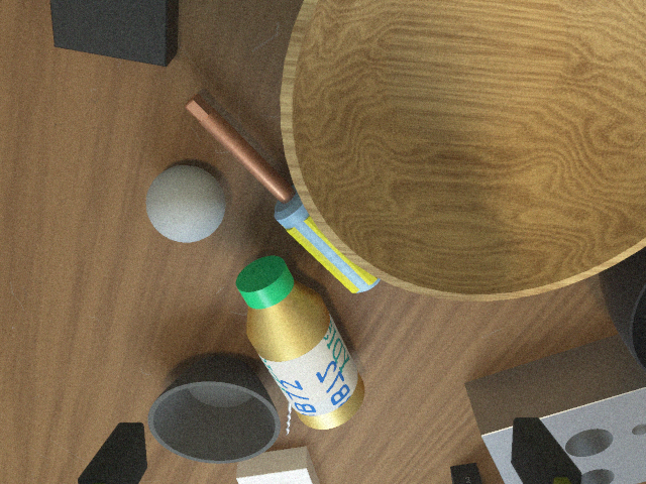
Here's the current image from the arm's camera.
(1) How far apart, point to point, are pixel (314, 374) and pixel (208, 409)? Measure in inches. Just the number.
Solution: 4.8
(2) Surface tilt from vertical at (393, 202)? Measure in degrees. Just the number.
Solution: 40
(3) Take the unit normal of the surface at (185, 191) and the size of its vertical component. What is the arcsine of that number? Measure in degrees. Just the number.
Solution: 40
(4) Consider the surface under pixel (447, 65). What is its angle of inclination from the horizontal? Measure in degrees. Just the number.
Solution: 0
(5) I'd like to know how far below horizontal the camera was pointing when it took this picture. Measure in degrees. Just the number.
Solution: 56
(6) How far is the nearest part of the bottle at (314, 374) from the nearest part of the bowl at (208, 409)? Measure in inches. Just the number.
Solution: 0.4
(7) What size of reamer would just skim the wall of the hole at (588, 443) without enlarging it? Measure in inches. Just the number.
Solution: 1.3
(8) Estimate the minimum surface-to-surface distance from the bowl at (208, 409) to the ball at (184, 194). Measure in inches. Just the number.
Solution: 3.8
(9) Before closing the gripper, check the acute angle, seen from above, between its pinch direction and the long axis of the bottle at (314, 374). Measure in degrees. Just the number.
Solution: 70
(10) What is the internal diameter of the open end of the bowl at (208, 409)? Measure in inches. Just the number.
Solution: 3.1
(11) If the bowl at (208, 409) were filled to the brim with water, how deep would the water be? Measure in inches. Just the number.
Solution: 1.3
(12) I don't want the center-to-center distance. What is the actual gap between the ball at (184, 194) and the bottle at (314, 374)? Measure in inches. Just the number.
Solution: 1.3
